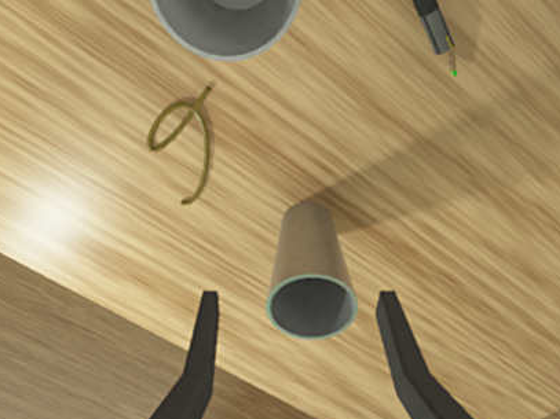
Q: Is the spot at pixel (98, 161) less than 90 centimeters out from the lens?
A: Yep
Q: Where along the depth axis is the cup @ (310, 257), counting from the camera?
A: 33.2 centimeters
Q: The cup @ (310, 257) from the spot at pixel (6, 416), distance?
A: 232.2 centimeters
Q: I want the depth gap: how far behind the spot at pixel (204, 2) is the spot at pixel (124, 393)?
A: 162.1 centimeters
Q: What's the camera's distance to the spot at pixel (246, 105)?
A: 36.2 centimeters
